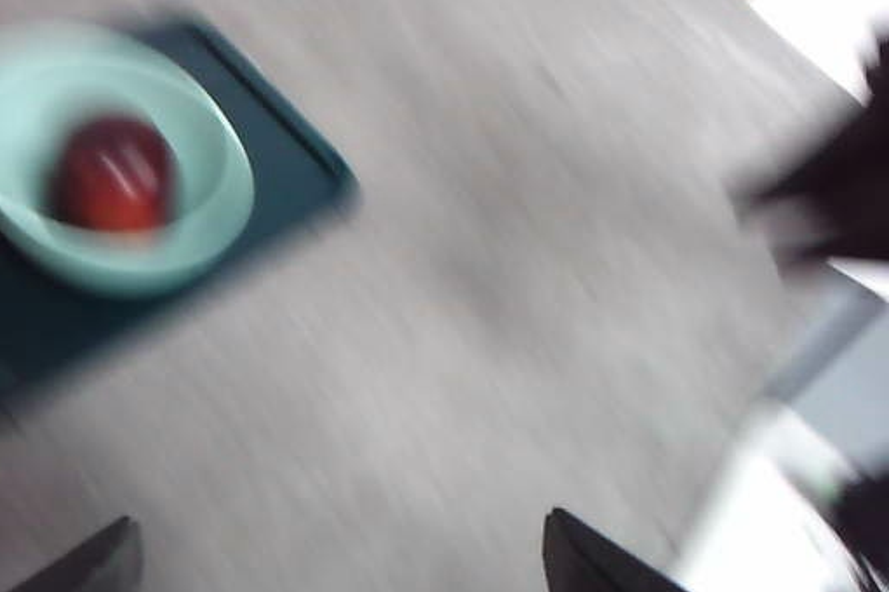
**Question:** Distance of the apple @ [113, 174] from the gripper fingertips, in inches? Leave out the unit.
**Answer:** 10.8

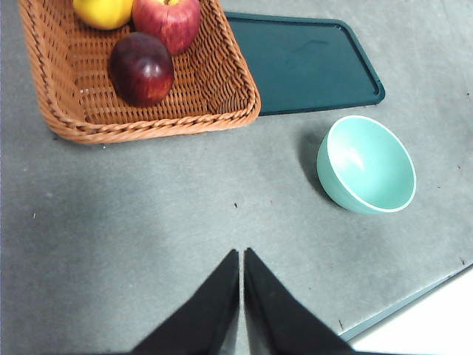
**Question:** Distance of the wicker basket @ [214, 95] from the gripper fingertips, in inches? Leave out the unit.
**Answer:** 11.0

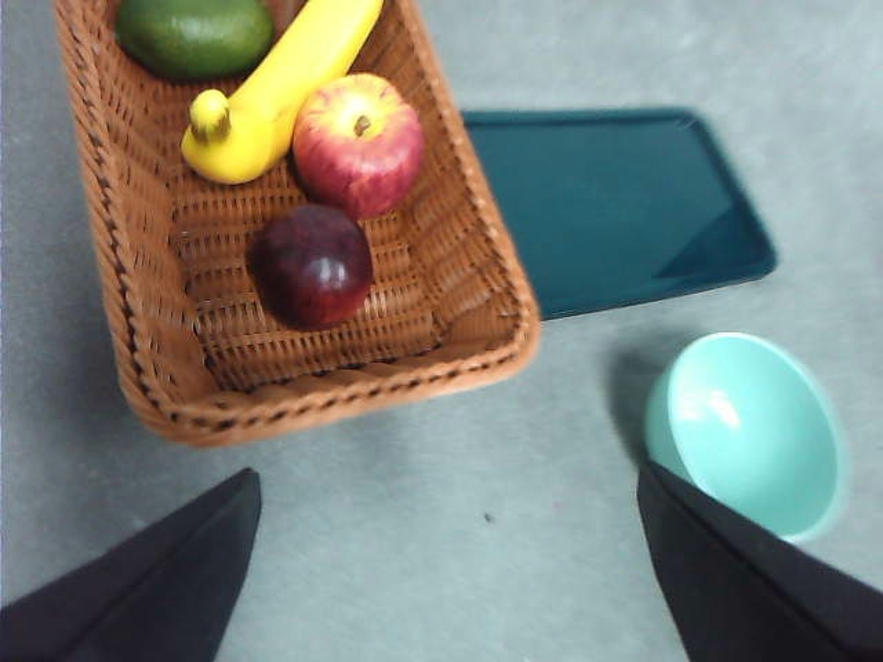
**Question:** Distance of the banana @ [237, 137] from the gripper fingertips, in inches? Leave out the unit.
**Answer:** 9.4

